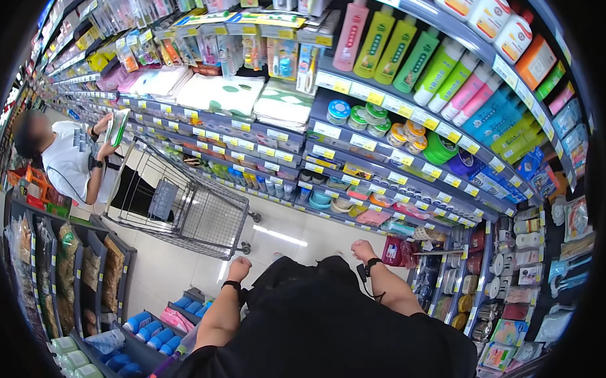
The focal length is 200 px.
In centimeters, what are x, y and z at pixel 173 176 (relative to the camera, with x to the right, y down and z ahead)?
(-85.1, -7.5, 111.7)

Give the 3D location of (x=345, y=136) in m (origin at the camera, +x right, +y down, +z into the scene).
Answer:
(0.138, -0.169, 0.620)

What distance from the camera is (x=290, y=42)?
449 mm

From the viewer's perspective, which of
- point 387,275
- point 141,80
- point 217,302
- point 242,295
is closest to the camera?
point 217,302

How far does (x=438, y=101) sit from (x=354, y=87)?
220mm

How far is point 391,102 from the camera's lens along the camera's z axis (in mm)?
415

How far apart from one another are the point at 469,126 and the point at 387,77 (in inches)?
10.76

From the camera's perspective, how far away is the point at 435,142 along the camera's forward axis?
0.546 metres

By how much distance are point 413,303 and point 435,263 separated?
1393mm

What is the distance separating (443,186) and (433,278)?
41.27 inches

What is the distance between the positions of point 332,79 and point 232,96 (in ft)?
1.410

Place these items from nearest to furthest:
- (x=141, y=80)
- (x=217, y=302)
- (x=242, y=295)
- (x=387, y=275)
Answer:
(x=217, y=302) < (x=387, y=275) < (x=242, y=295) < (x=141, y=80)

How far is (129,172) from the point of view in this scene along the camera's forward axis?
2.880ft

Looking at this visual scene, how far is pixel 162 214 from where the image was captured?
949mm

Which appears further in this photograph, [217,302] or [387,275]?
[387,275]

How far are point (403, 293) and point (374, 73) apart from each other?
0.572 metres

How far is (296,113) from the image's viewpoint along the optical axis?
66.5cm

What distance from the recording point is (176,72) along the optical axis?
0.649 metres

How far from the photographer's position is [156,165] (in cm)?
96.5

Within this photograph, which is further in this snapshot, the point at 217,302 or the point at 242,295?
the point at 242,295

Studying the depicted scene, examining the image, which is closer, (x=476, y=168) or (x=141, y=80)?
(x=476, y=168)

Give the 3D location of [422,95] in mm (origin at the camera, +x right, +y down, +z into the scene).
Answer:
(292, -222, 381)

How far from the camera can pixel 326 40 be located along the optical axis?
1.220 ft
